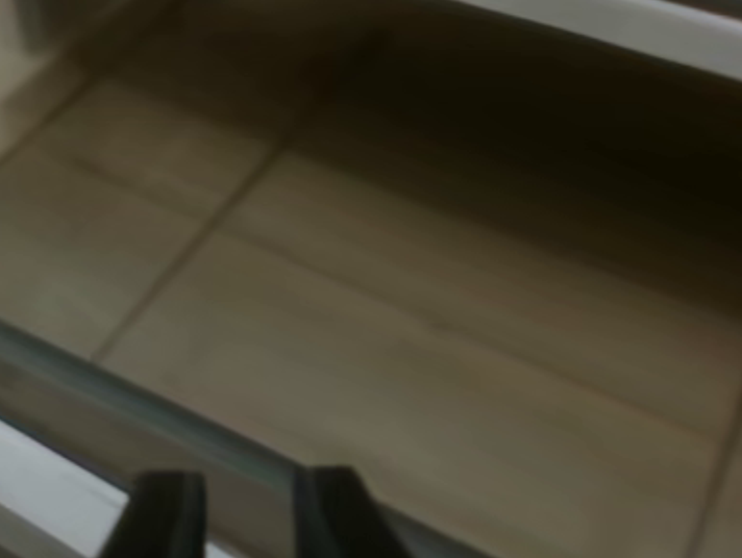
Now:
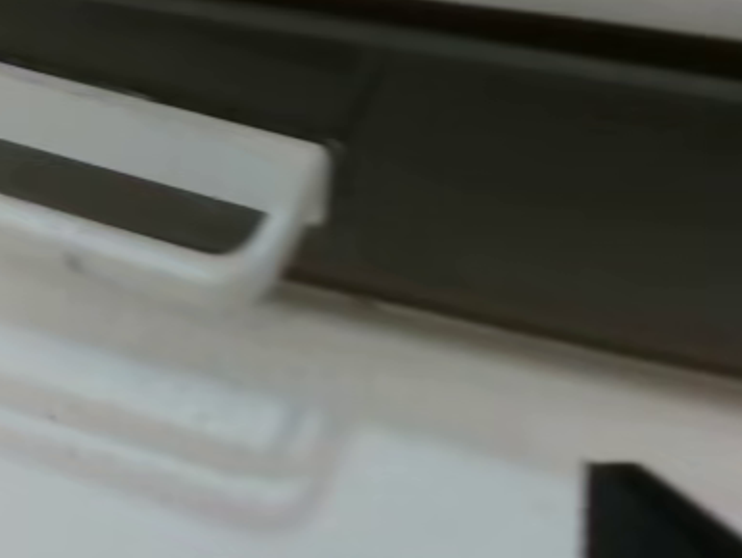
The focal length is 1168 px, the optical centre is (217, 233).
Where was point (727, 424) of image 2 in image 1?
out of view
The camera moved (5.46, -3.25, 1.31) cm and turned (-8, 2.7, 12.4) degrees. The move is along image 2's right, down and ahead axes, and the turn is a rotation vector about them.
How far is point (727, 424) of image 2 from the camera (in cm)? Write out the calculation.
Same point in image 1: out of view, so can't triangulate
Depth: about 24.4 cm
